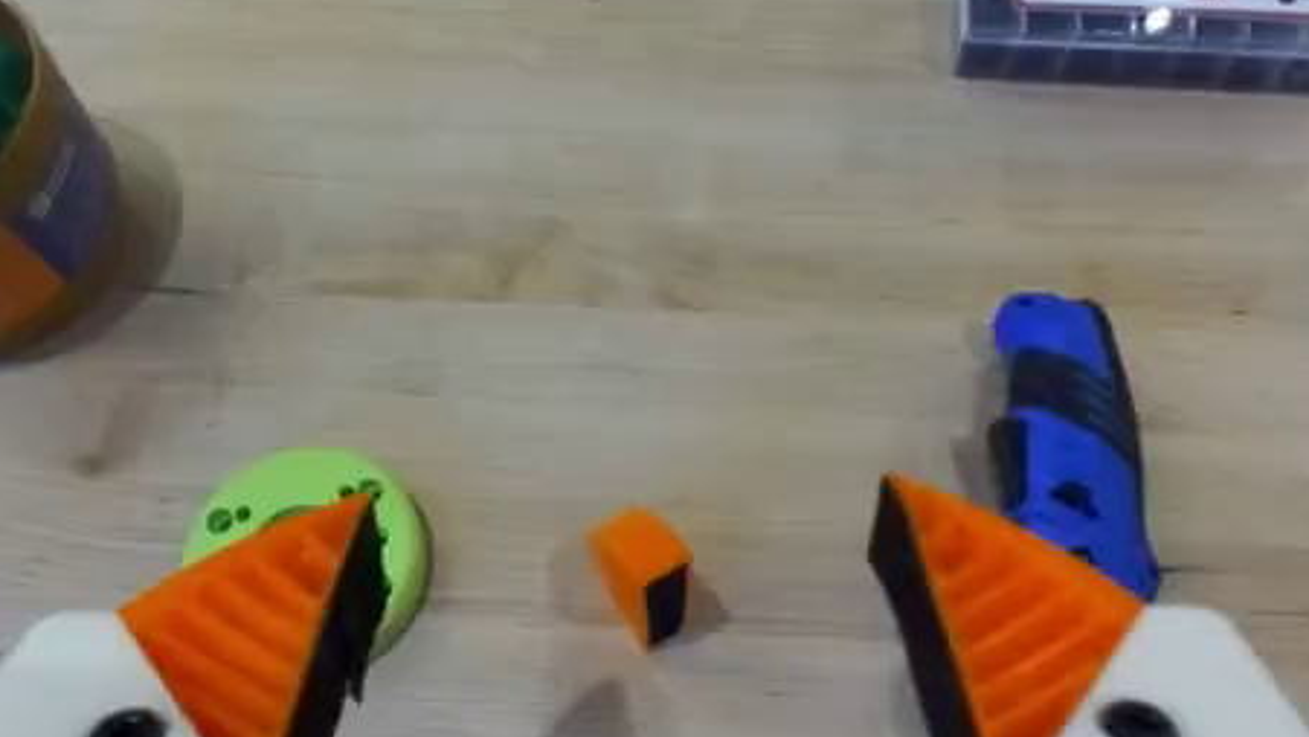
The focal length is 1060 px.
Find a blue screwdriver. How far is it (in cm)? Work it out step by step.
Position in the image: (1066, 436)
Endpoints: (992, 458), (1138, 439)
Apparent size = √((1138 - 992)² + (458 - 439)²) = 147 px
Actual size ≈ 5.1 cm
Depth = focal length · actual size / apparent size = 1060 · 5.1 / 147 = 36.8 cm
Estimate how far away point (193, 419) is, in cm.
44.3
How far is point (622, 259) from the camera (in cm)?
46.5
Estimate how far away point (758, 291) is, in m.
0.455
